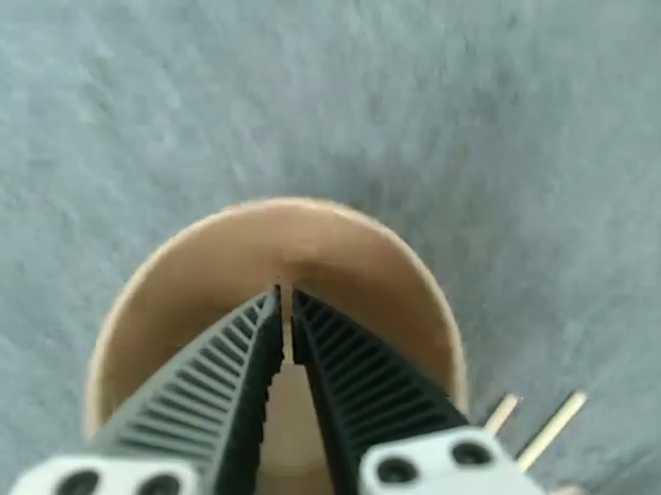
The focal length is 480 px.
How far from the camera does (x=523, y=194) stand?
7.71 inches

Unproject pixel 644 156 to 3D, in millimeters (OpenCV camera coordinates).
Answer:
(135, -39, 206)

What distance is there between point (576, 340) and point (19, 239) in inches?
8.70

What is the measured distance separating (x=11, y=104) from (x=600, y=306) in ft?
0.784

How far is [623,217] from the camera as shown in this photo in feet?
0.684

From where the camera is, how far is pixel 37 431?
16.9 cm

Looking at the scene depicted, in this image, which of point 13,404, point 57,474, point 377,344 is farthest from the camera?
point 13,404

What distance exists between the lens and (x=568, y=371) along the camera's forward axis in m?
0.214

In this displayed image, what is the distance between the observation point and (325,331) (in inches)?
4.35

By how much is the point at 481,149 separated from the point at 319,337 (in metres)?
0.118

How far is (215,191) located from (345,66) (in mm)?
65

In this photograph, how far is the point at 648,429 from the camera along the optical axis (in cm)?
23.0

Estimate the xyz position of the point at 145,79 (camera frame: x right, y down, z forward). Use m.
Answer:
(-0.061, -0.056, 0.159)

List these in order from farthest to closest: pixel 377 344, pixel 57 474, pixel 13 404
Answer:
1. pixel 13 404
2. pixel 377 344
3. pixel 57 474

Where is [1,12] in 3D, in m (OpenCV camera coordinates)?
(-0.102, -0.073, 0.147)

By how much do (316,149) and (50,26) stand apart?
9.3cm

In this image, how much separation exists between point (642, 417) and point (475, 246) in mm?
125

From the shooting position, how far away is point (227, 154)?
0.552 feet

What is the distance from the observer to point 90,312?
0.544ft

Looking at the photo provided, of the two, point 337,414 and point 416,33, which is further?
point 416,33

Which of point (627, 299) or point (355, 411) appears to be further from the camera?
point (627, 299)

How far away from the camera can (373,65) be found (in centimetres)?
17.5

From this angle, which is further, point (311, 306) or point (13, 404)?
point (13, 404)
